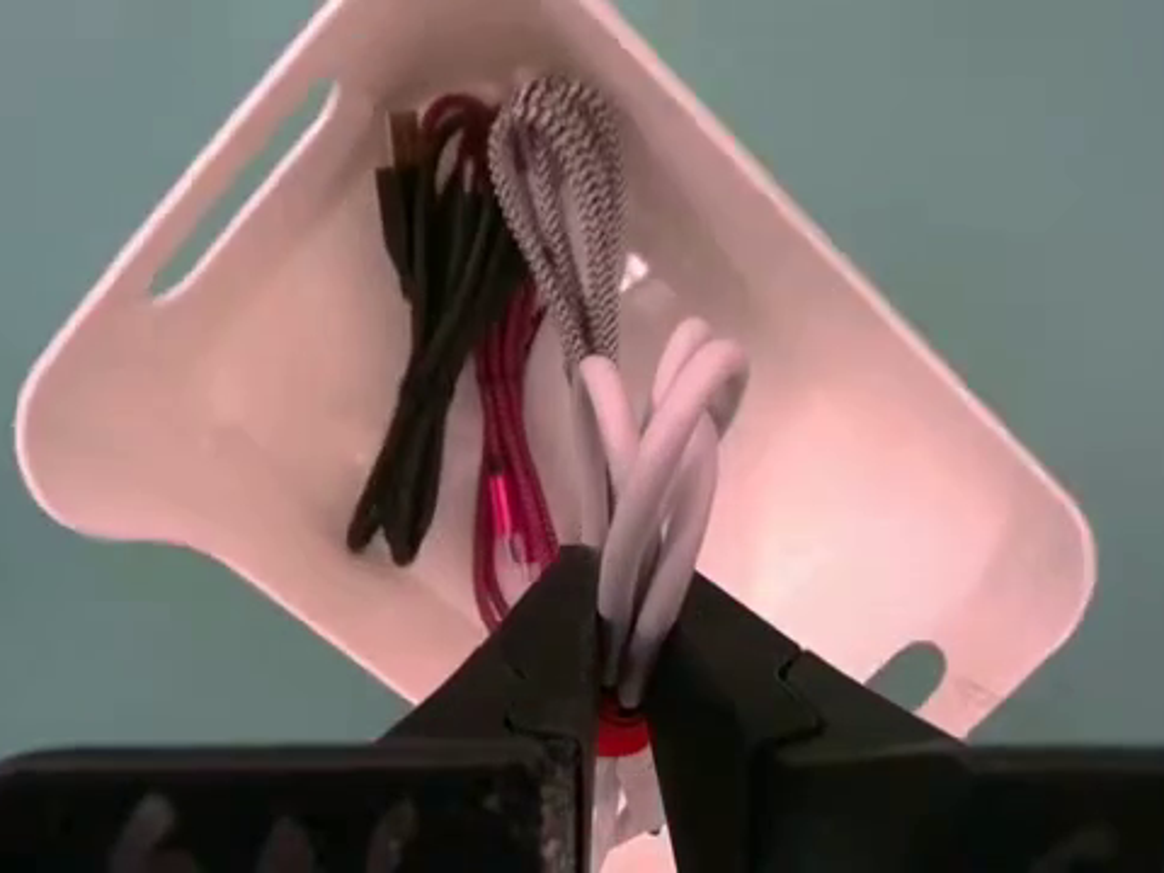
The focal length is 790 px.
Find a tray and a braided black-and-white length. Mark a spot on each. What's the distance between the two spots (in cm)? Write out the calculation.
Tray: pixel (180, 415), depth ≈ 21.9 cm
Braided black-and-white length: pixel (566, 180), depth ≈ 18.3 cm
Offset across the image ≈ 12.0 cm
Depth offset = 21.9 - 18.3 = 3.6 cm
Distance = √(offset across the image² + depth offset²) = √(12.0² + 3.6²) = 12.5 cm
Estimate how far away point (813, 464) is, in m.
0.270
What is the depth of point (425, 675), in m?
0.228
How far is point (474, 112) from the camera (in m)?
0.208
